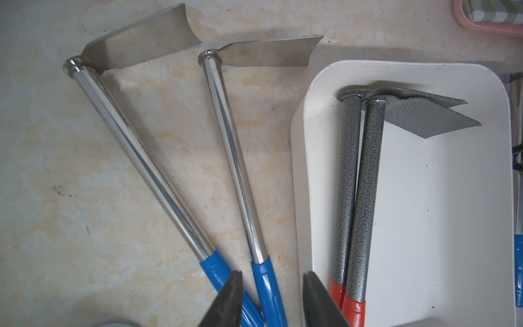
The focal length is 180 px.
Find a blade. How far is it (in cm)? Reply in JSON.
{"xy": [158, 35], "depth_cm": 19.5}
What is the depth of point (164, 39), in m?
0.20
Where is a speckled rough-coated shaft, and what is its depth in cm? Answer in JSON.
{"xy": [374, 103], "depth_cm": 22.5}
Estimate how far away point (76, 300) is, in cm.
21.1
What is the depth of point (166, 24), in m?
0.18
